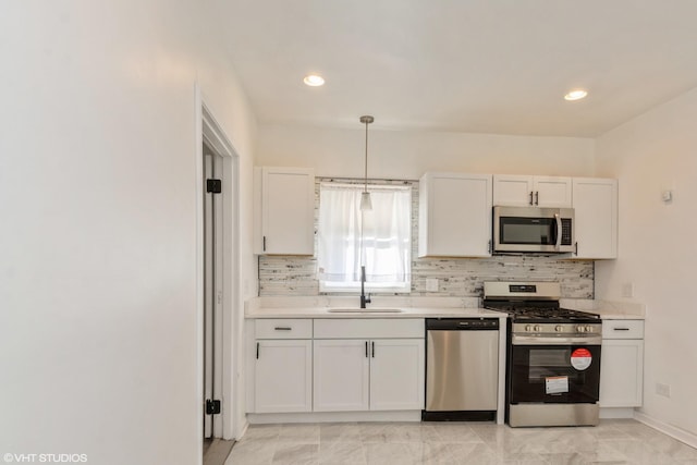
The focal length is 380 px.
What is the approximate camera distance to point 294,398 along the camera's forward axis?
306 cm

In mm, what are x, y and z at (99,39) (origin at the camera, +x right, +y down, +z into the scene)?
(-615, -477, 949)

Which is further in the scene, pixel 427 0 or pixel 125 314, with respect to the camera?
pixel 427 0

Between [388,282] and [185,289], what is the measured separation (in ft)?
8.04

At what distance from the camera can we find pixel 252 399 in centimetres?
304

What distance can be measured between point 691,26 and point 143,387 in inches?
120

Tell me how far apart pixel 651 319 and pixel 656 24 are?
7.65 ft

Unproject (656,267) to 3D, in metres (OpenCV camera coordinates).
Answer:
(2.52, 0.29, 3.14)

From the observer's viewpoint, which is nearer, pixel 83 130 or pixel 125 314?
pixel 83 130

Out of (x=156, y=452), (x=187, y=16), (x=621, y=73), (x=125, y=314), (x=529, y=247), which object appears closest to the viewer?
(x=125, y=314)

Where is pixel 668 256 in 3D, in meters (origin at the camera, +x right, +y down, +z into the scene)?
(2.52, 0.19, 3.03)

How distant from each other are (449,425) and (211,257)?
2311 mm

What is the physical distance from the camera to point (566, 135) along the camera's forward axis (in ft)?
12.8

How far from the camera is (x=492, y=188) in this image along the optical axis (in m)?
3.55

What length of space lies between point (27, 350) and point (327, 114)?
300cm

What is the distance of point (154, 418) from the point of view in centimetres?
129

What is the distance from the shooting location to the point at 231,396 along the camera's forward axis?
2.69 meters

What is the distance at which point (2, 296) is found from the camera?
67 centimetres

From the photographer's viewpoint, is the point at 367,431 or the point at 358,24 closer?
the point at 358,24

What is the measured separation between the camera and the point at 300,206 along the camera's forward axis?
11.2ft

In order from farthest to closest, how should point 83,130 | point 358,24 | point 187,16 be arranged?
point 358,24 → point 187,16 → point 83,130

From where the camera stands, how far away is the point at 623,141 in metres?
3.54

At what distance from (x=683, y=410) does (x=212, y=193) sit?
3.81 m
